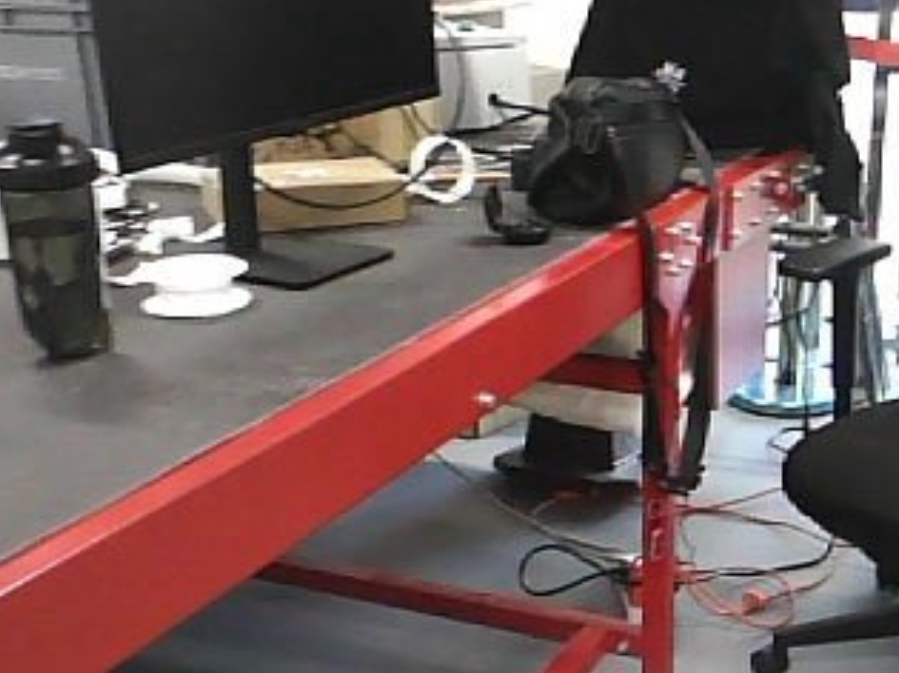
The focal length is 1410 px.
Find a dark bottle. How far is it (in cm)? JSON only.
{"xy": [44, 172], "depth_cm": 117.8}
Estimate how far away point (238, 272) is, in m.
1.455
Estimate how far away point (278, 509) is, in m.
1.130
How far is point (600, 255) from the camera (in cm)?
163.9
